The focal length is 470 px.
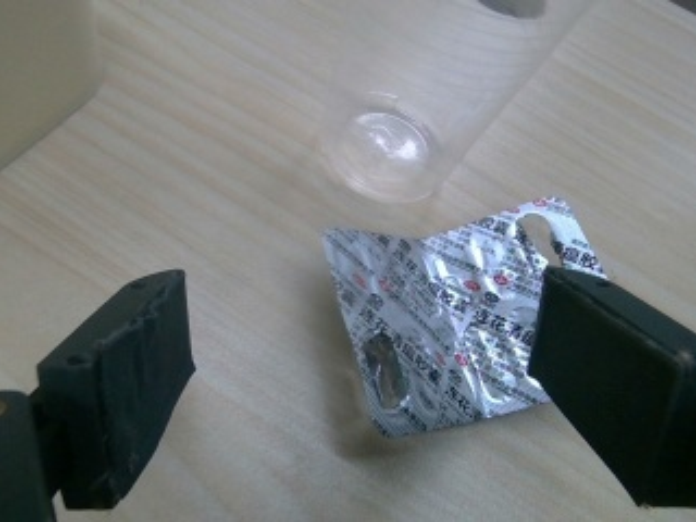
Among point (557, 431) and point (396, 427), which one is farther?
point (557, 431)

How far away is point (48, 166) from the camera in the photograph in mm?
139

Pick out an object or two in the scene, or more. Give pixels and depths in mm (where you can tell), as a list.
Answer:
- clear plastic cup (403, 131)
- silver blister pack (451, 312): 139 mm

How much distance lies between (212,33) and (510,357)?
16.1 centimetres

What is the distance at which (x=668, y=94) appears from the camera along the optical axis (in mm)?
248

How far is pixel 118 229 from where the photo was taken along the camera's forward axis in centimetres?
13.6

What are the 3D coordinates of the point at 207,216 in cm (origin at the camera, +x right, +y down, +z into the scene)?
(-4.4, -1.4, 14.6)

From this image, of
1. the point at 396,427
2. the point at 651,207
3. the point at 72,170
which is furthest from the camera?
the point at 651,207

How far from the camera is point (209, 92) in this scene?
0.555 feet

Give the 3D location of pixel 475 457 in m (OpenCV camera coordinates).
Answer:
(0.035, 0.055, 0.133)

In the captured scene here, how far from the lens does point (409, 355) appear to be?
12.6cm

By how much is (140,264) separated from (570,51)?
231 mm

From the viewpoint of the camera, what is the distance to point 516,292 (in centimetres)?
14.5

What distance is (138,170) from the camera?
5.77 inches

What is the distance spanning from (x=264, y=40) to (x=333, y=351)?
13.1 centimetres

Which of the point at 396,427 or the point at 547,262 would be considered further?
the point at 547,262

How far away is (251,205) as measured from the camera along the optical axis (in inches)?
5.97

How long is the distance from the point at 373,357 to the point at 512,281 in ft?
0.174
